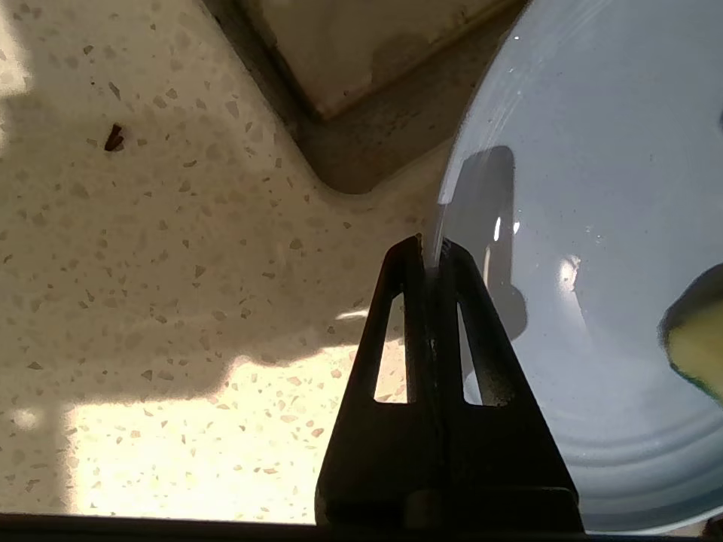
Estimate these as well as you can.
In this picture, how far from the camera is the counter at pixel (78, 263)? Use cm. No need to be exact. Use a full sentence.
The counter at pixel (78, 263) appears at a camera distance of 14 centimeters.
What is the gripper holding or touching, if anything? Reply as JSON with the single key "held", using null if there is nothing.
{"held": "plate"}
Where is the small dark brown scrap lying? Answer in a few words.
On the speckled counter
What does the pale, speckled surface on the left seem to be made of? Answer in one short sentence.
It seems to be made of terrazzo or a similar speckled stone.
